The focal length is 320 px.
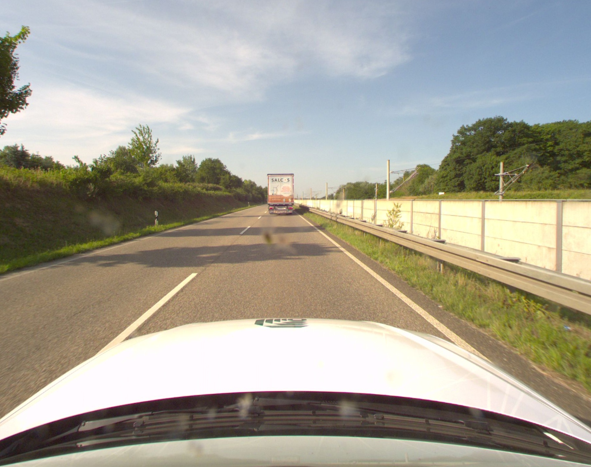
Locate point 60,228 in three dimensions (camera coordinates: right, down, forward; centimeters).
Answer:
(-969, -18, 1251)

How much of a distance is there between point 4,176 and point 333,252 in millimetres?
15189

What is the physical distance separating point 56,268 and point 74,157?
13.3 metres

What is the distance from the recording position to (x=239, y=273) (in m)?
6.68

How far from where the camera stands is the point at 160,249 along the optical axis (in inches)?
389

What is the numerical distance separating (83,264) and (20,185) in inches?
386

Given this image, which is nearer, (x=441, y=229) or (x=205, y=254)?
(x=205, y=254)

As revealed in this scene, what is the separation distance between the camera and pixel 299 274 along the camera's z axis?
258 inches

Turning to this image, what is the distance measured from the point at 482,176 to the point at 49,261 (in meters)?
87.5

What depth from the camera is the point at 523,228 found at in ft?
53.3

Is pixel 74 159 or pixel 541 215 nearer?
pixel 541 215

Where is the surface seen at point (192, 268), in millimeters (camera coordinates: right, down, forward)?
(-2305, 761, 7047)

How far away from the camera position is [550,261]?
1484cm

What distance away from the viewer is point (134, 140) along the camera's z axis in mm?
25171

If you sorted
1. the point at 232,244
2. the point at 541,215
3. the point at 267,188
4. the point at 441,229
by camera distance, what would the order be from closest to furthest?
the point at 232,244 → the point at 541,215 → the point at 441,229 → the point at 267,188

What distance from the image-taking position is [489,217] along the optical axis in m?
18.8

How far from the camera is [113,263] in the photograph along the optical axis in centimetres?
756

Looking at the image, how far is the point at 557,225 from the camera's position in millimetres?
14367

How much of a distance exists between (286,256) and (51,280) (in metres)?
5.24

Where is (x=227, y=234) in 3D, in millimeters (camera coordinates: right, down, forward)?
(-3170, 18, 14365)

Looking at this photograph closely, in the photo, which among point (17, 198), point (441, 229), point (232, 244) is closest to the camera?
point (232, 244)

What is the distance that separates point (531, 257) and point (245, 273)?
49.9ft

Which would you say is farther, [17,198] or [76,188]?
[76,188]
